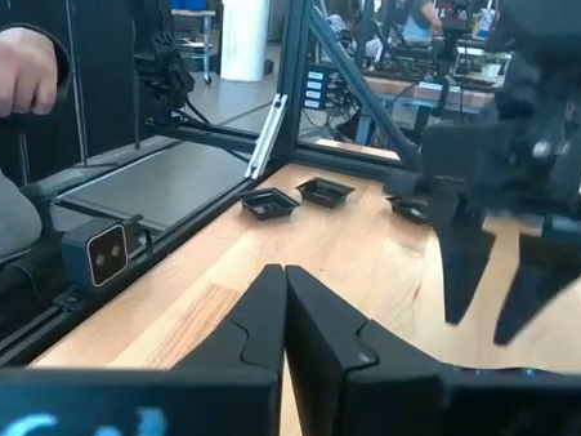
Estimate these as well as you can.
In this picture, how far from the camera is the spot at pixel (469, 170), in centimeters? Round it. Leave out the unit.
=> 25
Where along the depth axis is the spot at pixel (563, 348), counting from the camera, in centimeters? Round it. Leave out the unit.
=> 35
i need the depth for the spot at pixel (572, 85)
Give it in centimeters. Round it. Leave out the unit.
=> 26
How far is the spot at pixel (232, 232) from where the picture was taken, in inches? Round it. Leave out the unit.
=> 18
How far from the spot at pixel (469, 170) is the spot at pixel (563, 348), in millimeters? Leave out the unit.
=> 198
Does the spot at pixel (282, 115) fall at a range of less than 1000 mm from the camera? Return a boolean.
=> true
